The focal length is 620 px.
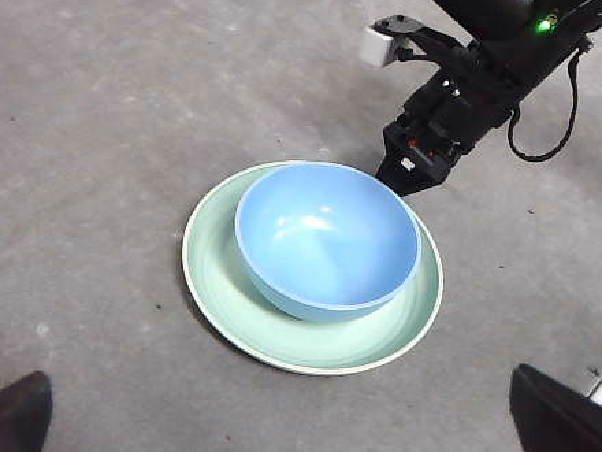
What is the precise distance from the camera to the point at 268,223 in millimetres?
485

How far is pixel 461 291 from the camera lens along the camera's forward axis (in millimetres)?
508

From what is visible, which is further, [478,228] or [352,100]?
[352,100]

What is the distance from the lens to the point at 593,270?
0.55 m

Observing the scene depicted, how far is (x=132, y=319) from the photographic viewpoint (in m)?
0.44

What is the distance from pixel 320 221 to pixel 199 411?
0.18 m

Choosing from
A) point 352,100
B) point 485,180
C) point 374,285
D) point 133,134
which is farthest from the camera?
point 352,100

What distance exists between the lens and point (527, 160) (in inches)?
24.63

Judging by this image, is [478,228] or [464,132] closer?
[464,132]

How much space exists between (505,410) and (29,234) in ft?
1.23

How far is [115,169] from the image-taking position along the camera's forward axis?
0.53 m

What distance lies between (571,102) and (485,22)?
1.102ft

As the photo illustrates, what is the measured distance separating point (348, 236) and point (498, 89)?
158 mm

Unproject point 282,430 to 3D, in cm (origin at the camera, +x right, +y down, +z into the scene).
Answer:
(-1.2, 13.4, 40.5)

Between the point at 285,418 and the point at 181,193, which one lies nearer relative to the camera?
the point at 285,418

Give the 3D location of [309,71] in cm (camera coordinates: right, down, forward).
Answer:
(0.9, -16.5, 66.8)

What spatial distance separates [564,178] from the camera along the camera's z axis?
0.62 m

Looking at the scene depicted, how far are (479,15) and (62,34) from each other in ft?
1.41

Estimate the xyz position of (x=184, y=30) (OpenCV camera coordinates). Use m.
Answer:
(-0.127, -0.212, 0.677)

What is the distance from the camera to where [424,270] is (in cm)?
49.8

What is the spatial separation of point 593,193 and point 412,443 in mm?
335

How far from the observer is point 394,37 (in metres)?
0.45

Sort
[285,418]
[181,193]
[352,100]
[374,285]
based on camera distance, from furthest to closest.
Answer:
[352,100] > [181,193] > [374,285] > [285,418]
